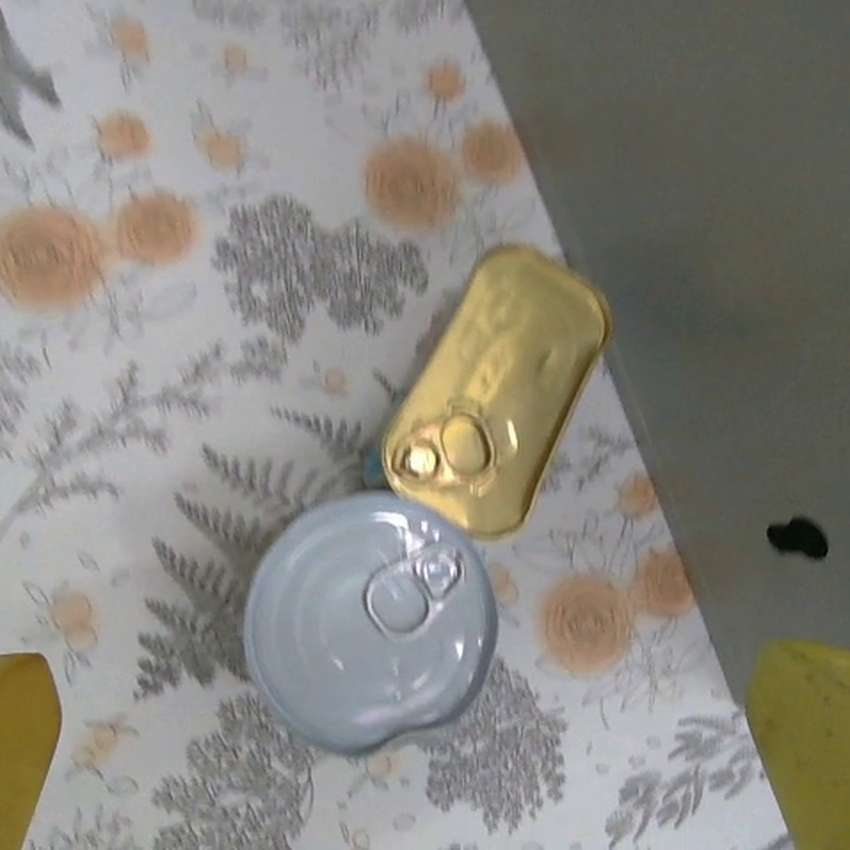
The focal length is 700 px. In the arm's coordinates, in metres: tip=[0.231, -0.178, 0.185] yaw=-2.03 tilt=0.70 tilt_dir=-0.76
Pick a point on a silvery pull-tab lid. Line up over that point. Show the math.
Silvery pull-tab lid: pixel (372, 605)
Spot straight below the gripper: (310, 630)
Offset right in the image: about 0.019 m
Offset up in the image: about 0.007 m
Image right, in the arm's axes = (cos(yaw), sin(yaw)) = (cos(-2.03), sin(-2.03)) = (-0.443, -0.896)
Image up, in the arm's axes = (-sin(yaw), cos(yaw)) = (0.896, -0.443)
Move = offset right * image right + offset up * image up = 0.019 * (-0.443, -0.896) + 0.007 * (0.896, -0.443) = (-0.002, -0.020) m
Target = tip + move = (0.231, -0.178) + (-0.002, -0.020) = (0.229, -0.198) m
Length of the move = sqrt((-0.002)^2 + (-0.020)^2) = 0.02010 m
Lined up already (within 0.02 m)? 0.02010 >= 0.02, so no
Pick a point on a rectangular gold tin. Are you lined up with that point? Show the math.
Rectangular gold tin: pixel (472, 440)
Spot straight below the gripper: (310, 630)
Offset right in the image: about 0.055 m
Offset up in the image: about 0.058 m
Image right, in the arm's axes = (cos(yaw), sin(yaw)) = (cos(-2.03), sin(-2.03)) = (-0.443, -0.896)
Image up, in the arm's axes = (-sin(yaw), cos(yaw)) = (0.896, -0.443)
Move = offset right * image right + offset up * image up = 0.055 * (-0.443, -0.896) + 0.058 * (0.896, -0.443) = (0.028, -0.075) m
Target = tip + move = (0.231, -0.178) + (0.028, -0.075) = (0.259, -0.253) m
Length of the move = sqrt(0.028^2 + (-0.075)^2) = 0.080 m
Lined up (within 0.02 m)? 0.080 >= 0.02, so no
